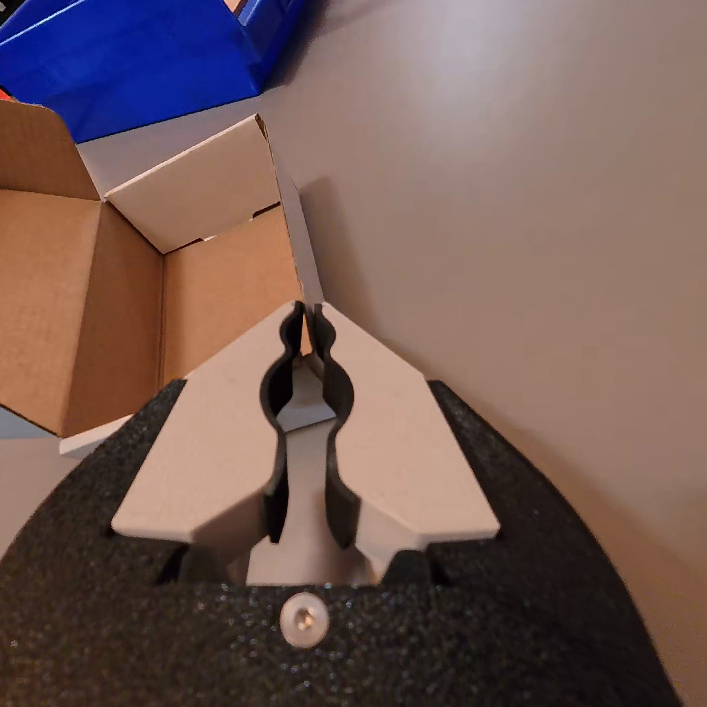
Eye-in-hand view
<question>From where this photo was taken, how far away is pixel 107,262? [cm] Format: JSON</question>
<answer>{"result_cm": 19.7}</answer>
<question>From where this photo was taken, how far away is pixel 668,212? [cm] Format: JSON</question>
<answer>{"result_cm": 17.3}</answer>
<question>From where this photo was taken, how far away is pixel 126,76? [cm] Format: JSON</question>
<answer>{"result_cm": 32.3}</answer>
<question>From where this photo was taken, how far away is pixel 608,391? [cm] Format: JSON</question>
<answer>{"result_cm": 14.9}</answer>
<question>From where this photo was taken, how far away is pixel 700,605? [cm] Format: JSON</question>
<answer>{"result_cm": 11.9}</answer>
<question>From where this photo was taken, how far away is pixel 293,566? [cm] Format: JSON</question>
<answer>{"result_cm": 15.0}</answer>
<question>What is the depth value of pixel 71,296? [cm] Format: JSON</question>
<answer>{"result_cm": 17.3}</answer>
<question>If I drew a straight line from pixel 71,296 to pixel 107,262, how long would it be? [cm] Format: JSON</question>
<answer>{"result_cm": 3.2}</answer>
